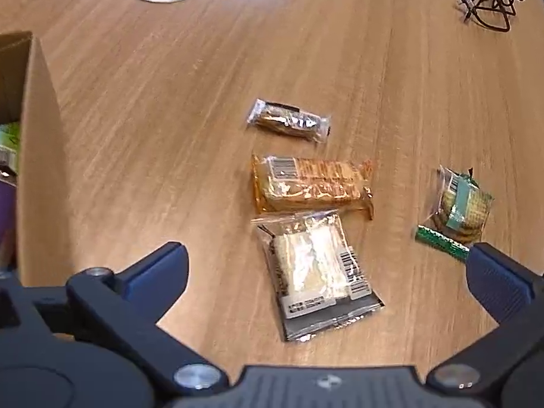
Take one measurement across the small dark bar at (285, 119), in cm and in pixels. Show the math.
Physical span: about 6.9 cm
Opposite edges: (250, 111), (329, 130)
Span in the image = sqrt((329 - 250)^2 + (130 - 111)^2) = 81 px
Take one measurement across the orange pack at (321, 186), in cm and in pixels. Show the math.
Physical span: about 9.2 cm
Opposite edges: (252, 184), (370, 189)
Span in the image = sqrt((370 - 252)^2 + (189 - 184)^2) = 118 px
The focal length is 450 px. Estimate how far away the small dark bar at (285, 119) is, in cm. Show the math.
Distance = focal length * physical span / span in the image = 450 * 6.9 / 81 = 38.3 cm
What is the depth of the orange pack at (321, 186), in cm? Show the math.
Distance = focal length * physical span / span in the image = 450 * 9.2 / 118 = 35.1 cm
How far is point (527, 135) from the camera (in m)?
0.502
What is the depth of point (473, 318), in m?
0.328
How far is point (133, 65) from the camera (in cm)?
37.4
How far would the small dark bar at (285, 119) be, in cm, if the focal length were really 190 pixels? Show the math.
Distance = focal length * physical span / span in the image = 190 * 6.9 / 81 = 16.2 cm
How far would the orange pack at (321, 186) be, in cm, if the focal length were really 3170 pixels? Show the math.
Distance = focal length * physical span / span in the image = 3170 * 9.2 / 118 = 247.2 cm
